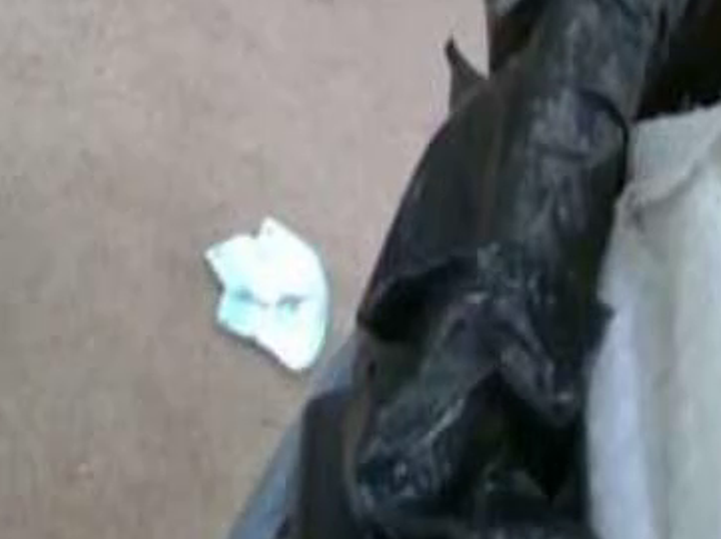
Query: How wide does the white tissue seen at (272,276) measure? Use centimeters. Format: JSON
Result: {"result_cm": 10.9}
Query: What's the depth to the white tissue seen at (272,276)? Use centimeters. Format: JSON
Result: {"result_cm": 83.5}
